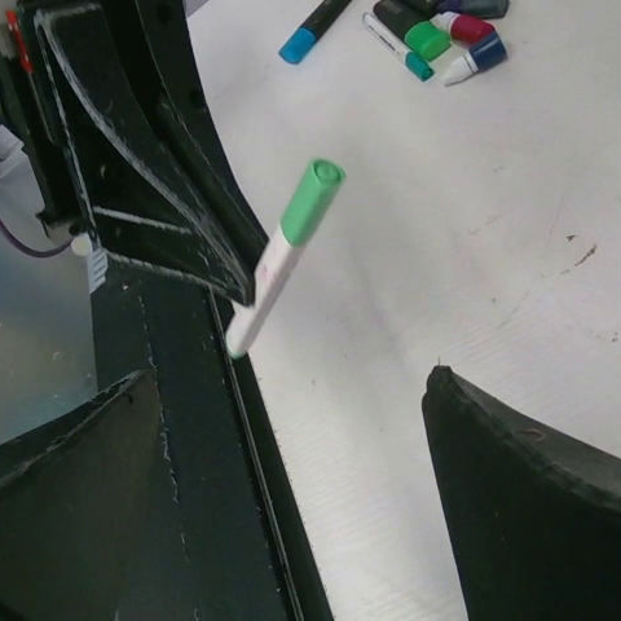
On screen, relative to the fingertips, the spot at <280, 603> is lower.
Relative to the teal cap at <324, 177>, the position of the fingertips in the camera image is lower.
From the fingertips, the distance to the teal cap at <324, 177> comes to 6.4 cm.
